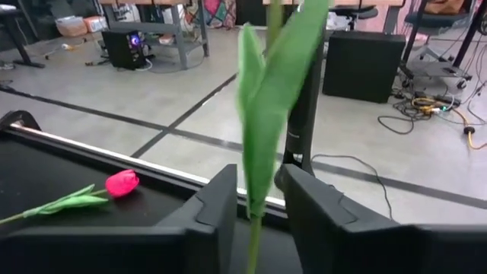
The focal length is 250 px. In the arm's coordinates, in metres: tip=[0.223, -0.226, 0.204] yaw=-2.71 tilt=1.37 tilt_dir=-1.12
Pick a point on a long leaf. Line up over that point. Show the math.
Long leaf: at (266, 114)
Spot straight below the gripper: (266, 176)
Gap right in the image ≈ 0.000 m
Gap up in the image ≈ -0.005 m, after correcting for the viewing angle (in raw pixels, the point is above the landing spot)
Image right, in the arm's axes = (cos(yaw), sin(yaw)) = (cos(-2.71), sin(-2.71)) = (-0.908, -0.418)
Image up, in the arm's axes = (-sin(yaw), cos(yaw)) = (0.418, -0.908)
Move = gap right × image right + gap up × image up = 0.000 × (-0.908, -0.418) + (-0.005) × (0.418, -0.908) = (-0.002, 0.005) m
Goal = tip + move = (0.223, -0.226) + (-0.002, 0.005) = (0.221, -0.221) m
Distance to move = √((-0.002)² + 0.005²) = 0.005 m
Lined up before moving (within 0.02 m)? 0.005 < 0.02, so yes
